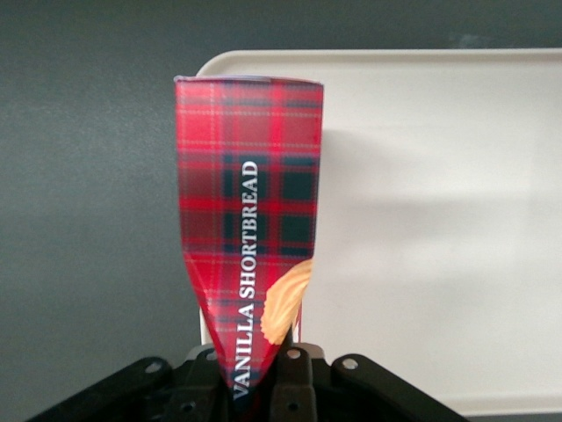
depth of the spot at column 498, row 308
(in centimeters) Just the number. 26.2
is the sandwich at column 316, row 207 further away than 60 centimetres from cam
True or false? Not in the image.
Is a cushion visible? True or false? False.
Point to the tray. column 438, row 221
